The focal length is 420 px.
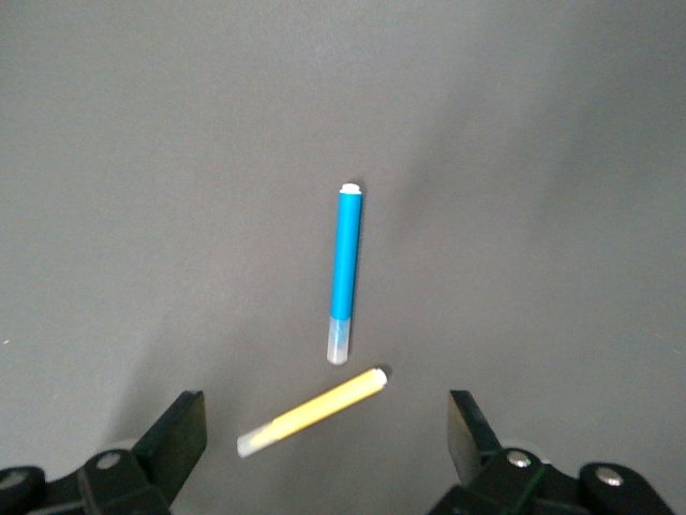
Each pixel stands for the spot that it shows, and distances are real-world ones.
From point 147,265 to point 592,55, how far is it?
0.351 meters

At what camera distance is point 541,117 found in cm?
28.6

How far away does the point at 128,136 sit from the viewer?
298mm

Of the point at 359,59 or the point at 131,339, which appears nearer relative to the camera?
the point at 359,59

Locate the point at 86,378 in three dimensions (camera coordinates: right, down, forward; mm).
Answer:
(-212, 97, 335)

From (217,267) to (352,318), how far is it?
0.359ft

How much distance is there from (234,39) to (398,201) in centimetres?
16.0

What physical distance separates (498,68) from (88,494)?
0.309 m

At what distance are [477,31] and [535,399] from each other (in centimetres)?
27.5

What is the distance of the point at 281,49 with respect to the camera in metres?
0.284

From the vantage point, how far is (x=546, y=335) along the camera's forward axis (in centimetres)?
31.4

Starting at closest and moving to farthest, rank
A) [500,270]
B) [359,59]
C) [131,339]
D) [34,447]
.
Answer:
[359,59] < [500,270] < [131,339] < [34,447]

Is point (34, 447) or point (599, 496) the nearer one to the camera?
point (599, 496)

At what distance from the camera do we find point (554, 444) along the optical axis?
331mm

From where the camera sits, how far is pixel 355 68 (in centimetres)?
28.4

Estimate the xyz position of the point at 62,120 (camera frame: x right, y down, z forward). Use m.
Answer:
(-0.205, -0.100, 0.297)

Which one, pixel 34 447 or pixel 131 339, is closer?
pixel 131 339

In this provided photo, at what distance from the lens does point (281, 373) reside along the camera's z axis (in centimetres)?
32.8

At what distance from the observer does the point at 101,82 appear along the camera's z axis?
292mm

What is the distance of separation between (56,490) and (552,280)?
0.307m

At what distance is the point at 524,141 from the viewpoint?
0.289m

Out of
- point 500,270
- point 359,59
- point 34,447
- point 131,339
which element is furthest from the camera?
point 34,447

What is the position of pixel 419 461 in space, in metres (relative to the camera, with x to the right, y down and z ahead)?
(0.060, 0.166, 0.338)
